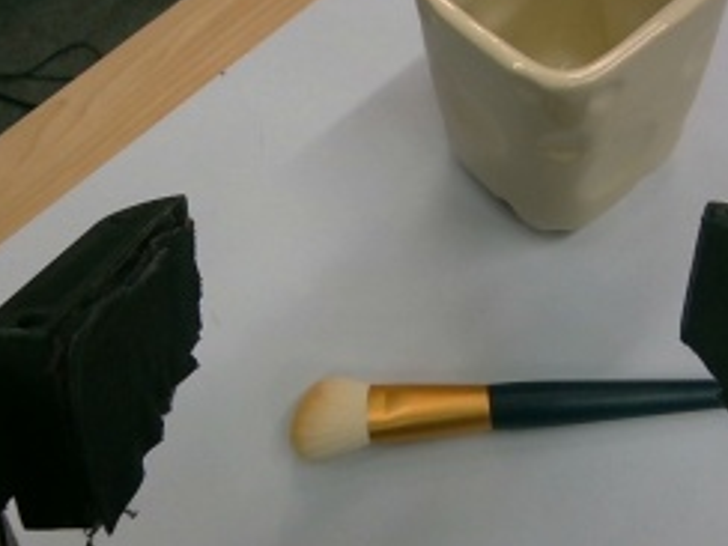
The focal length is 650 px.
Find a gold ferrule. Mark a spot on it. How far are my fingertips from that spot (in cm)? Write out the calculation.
Where the fingertips would meet: at (436, 258), depth ≈ 11.4 cm
Gold ferrule: at (419, 413), depth ≈ 24.3 cm
Ahead = object depth - fingertip depth = 24.3 - 11.4 = 12.9 cm
Right of the fingertips ≈ 0.4 cm
Down from the fingertips ≈ 6.7 cm
Straight-line distance = √(ahead² + right² + down²) = √(12.9² + 0.4² + 6.7²) = 14.5 cm
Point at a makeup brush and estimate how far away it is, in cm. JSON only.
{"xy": [353, 416], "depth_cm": 24.5}
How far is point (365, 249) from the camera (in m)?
0.295
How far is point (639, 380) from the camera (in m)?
0.244
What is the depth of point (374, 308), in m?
0.281
